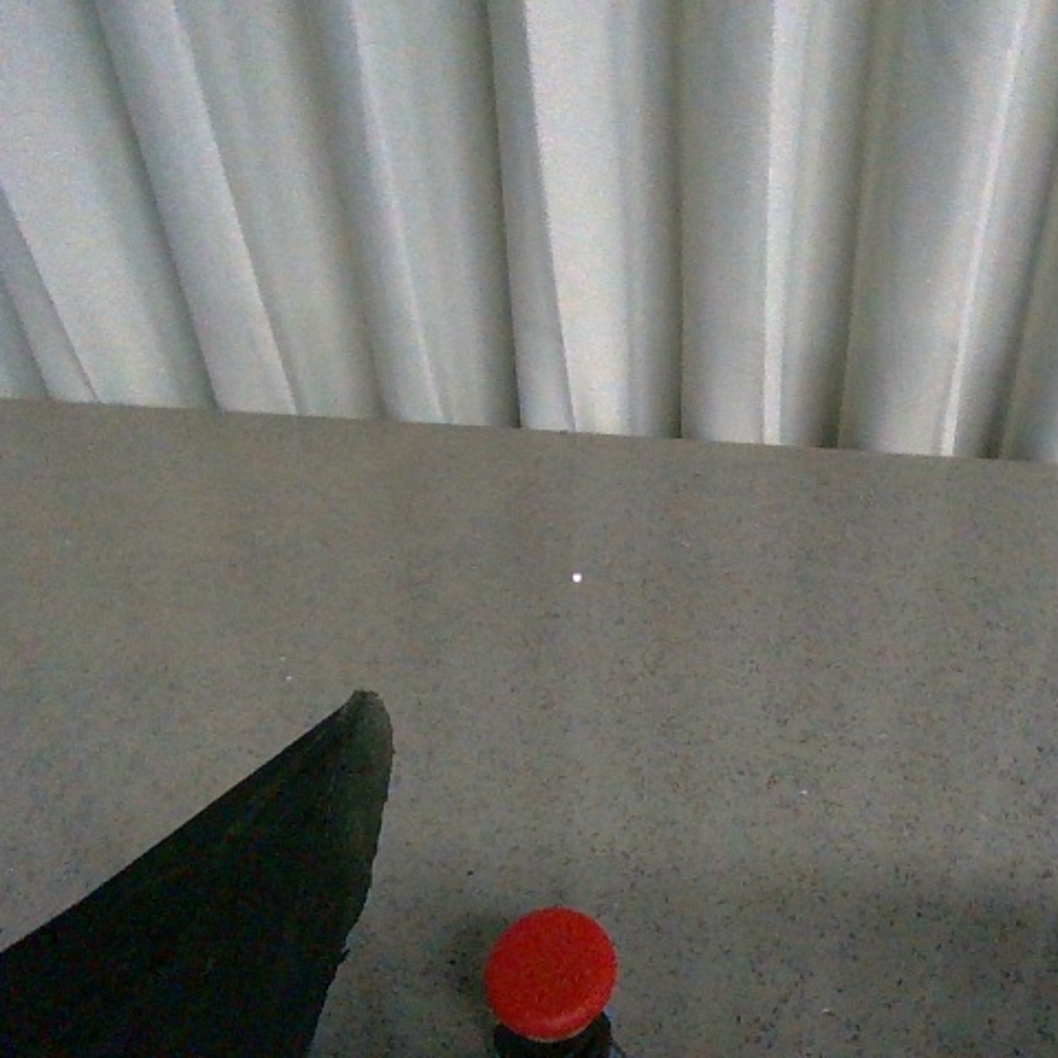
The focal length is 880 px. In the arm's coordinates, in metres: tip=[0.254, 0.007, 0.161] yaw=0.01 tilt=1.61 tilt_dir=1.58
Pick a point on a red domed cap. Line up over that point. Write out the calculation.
Red domed cap: pixel (547, 968)
Spot straight below the gripper: below the image
Error right in the image ≈ -0.038 m
Error up in the image ≈ 0.085 m
Image right, in the arm's axes = (cos(yaw), sin(yaw)) = (cos(0.01), sin(0.01)) = (1.000, 0.010)
Image up, in the arm's axes = (-sin(yaw), cos(yaw)) = (-0.010, 1.000)
Move = error right × image right + error up × image up = -0.038 × (1.000, 0.010) + 0.085 × (-0.010, 1.000) = (-0.039, 0.085) m
New position = tip + move = (0.254, 0.007) + (-0.039, 0.085) = (0.215, 0.092) m
Distance to move = √((-0.039)² + 0.085²) = 0.094 m
Already lined up (within 0.02 m)? 0.094 ≥ 0.02, so no
